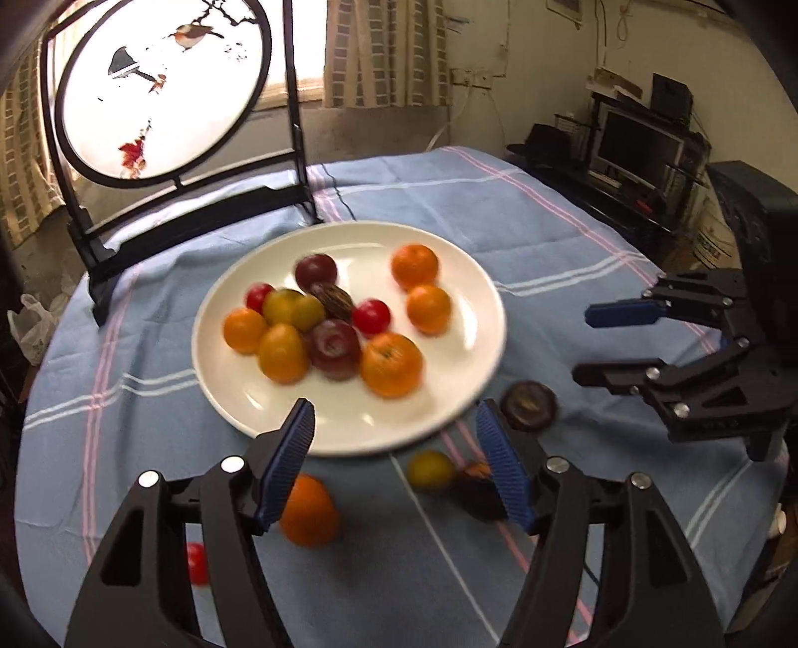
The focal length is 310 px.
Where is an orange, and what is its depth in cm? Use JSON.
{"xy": [392, 363], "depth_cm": 19.3}
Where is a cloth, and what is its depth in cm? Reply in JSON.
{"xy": [414, 572], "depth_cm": 13.2}
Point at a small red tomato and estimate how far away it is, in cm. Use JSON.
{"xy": [372, 313], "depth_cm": 23.2}
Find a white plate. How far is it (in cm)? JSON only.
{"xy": [355, 421], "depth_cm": 19.6}
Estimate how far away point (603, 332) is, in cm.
25.8
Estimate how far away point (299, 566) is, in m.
0.131
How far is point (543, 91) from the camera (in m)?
0.974
